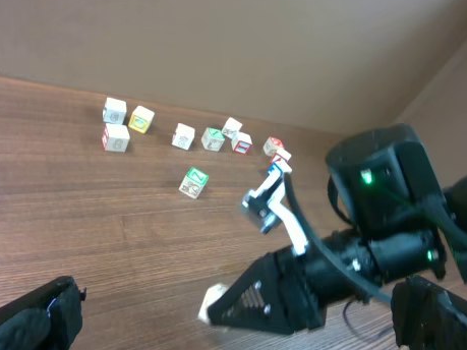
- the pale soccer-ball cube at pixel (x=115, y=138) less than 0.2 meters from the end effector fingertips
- No.
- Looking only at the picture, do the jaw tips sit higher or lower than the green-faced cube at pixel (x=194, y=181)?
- Lower.
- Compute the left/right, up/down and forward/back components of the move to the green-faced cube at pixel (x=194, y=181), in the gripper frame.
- Left by 0.069 meters, down by 0.147 meters, forward by 0.361 meters.
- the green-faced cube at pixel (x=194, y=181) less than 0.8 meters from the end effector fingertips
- Yes.
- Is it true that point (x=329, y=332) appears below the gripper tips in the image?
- Yes.
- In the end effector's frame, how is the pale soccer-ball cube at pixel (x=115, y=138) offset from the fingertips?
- Left by 0.183 meters, down by 0.088 meters, forward by 0.380 meters.
